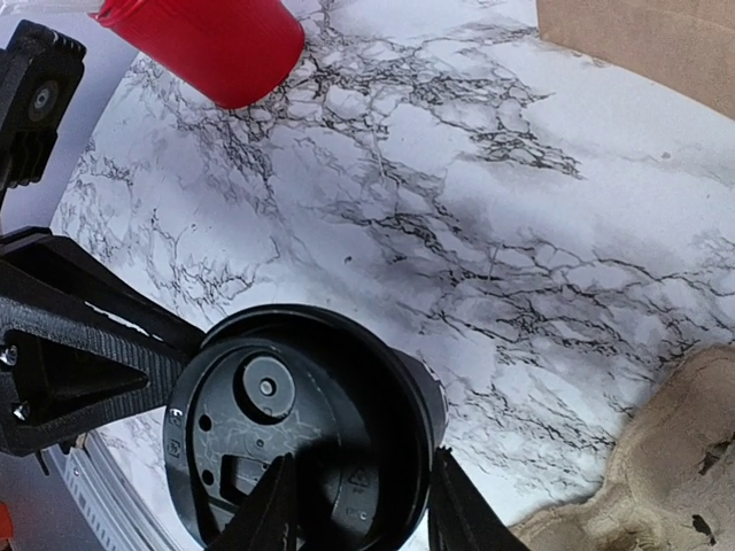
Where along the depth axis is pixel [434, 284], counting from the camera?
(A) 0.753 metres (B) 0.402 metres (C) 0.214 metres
C

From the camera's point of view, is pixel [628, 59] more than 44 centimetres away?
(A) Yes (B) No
B

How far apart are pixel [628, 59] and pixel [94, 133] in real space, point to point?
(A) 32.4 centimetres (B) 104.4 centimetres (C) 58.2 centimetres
C

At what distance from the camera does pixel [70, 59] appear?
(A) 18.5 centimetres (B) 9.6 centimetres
B

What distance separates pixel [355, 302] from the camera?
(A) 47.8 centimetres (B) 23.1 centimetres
B

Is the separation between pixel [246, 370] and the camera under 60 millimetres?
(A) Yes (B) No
B

